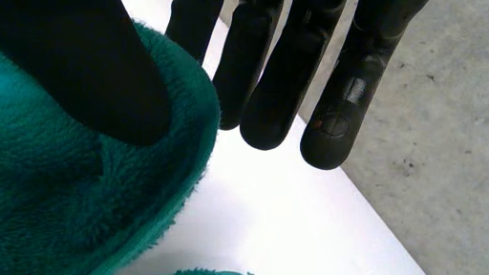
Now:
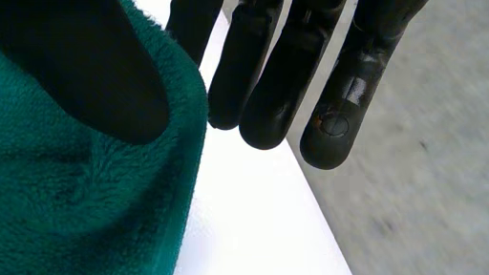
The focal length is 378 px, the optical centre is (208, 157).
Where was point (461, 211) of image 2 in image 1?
out of view
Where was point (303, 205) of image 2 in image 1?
[335, 178]
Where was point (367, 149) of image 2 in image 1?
[391, 106]
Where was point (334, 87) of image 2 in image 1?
on the gripper
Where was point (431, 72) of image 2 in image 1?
[447, 10]
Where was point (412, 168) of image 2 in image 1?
[444, 116]
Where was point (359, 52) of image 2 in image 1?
on the gripper
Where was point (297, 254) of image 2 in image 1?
[345, 230]
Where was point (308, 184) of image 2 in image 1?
hidden
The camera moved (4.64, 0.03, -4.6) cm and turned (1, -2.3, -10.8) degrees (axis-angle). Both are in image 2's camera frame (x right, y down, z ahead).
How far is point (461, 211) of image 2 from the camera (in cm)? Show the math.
Same point in image 1: out of view, so can't triangulate
Estimated depth ≈ 47.8 cm
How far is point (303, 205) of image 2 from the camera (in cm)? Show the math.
Same point in image 1: (335, 178)
Lens distortion: small
Corrected for the turn = (335, 178) rotated by (-1, 2.3, 10.8) degrees = (345, 210)
Parallax in x = 345 − 303 = 42 px
Pixels from centre = 345 − 208 = 137 px
Depth = (focal length × move right − pixels from centre × move ahead) ÷ parallax = (378 × 4.64 − 137 × (-4.6)) ÷ 42 = (1753.92 − (-630.2)) ÷ 42 = 2384.12 ÷ 42 = 56.8 cm
